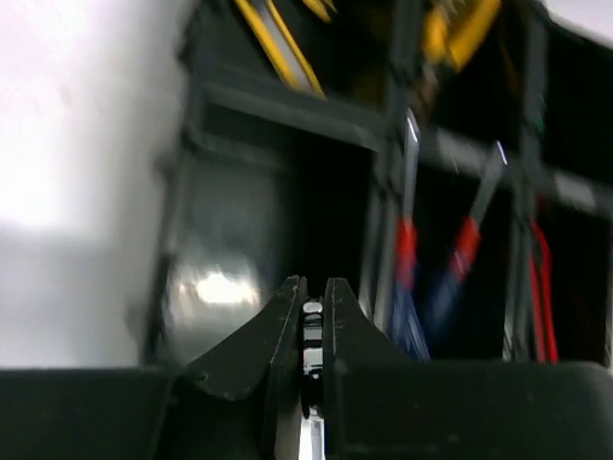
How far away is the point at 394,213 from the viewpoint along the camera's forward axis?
0.272 meters

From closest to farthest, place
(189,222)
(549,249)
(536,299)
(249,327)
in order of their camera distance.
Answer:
(249,327), (189,222), (536,299), (549,249)

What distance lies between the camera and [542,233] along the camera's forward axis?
0.416 m

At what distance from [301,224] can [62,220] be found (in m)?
0.145

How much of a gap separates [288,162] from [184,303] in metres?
0.114

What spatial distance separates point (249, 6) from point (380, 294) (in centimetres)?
20.6

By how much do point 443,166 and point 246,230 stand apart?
133 mm

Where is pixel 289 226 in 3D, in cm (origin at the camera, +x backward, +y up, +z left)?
(-32.5, 0.2, 1.1)

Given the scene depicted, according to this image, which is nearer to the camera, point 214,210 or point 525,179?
point 214,210

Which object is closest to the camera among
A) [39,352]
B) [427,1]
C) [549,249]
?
[39,352]

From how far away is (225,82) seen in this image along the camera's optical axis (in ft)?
0.768

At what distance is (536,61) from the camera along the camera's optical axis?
34.1 centimetres

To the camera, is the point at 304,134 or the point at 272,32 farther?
the point at 272,32

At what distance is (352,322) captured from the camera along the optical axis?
0.102 metres

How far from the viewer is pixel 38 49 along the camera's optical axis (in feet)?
0.875

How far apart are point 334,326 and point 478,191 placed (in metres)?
0.249

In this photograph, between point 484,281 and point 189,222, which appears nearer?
point 189,222

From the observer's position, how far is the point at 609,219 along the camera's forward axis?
374 millimetres

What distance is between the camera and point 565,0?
1.499ft

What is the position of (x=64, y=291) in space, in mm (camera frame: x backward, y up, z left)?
(-265, -34, 132)

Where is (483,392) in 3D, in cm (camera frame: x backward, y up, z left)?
(-3.2, -1.1, -1.2)

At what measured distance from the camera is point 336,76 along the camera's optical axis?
33.9cm
